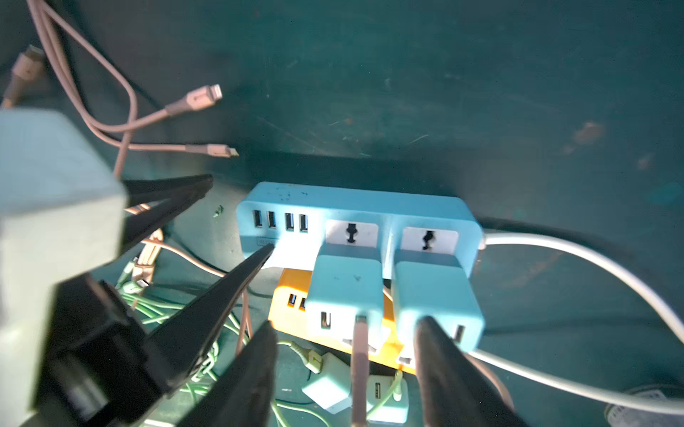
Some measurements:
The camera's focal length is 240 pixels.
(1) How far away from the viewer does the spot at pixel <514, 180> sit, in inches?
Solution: roughly 6.5in
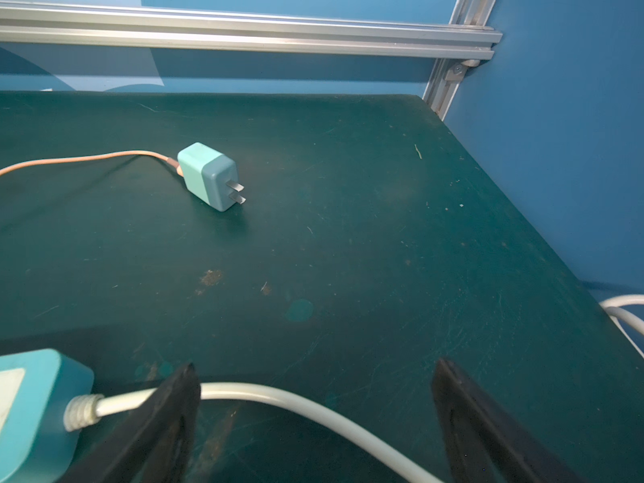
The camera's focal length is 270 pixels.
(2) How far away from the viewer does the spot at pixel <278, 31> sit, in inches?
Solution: roughly 12.7in
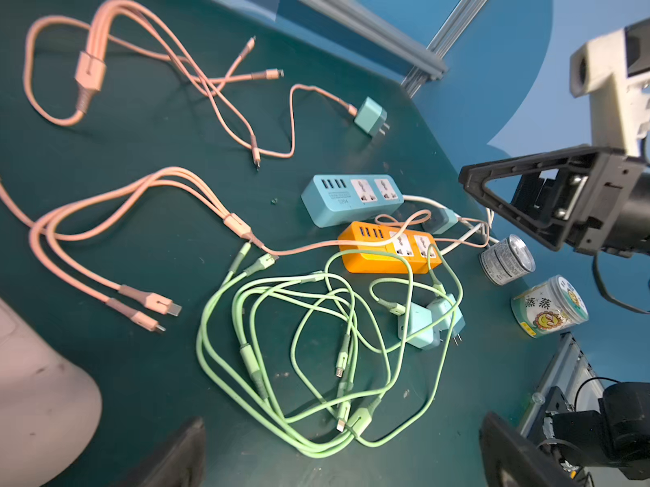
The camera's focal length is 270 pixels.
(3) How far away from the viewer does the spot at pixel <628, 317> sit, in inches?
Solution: roughly 19.3in
